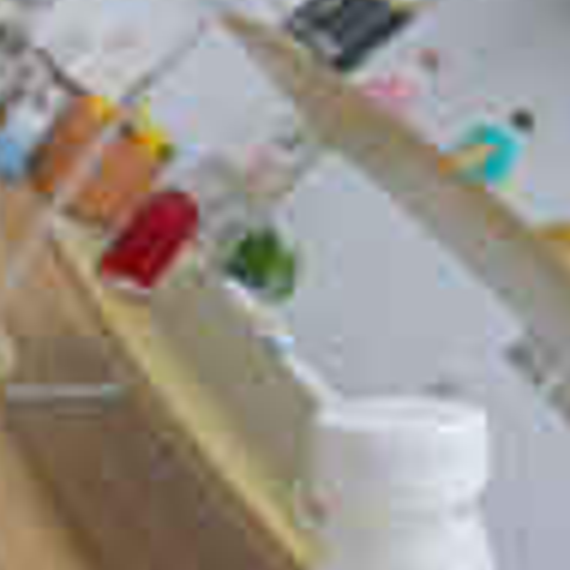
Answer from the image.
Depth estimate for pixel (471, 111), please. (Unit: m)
~2.10 m
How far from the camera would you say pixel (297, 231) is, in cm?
~218 cm
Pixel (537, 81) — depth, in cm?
~201 cm
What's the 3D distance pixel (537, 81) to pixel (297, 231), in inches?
~49 in
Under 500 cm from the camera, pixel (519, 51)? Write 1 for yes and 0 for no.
1
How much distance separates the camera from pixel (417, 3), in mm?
~272 mm
